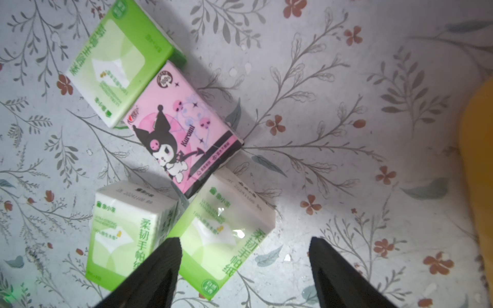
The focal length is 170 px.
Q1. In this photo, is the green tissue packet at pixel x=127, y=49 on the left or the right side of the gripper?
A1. Left

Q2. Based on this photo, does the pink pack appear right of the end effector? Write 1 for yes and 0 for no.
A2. 0

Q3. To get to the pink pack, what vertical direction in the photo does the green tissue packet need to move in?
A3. Down

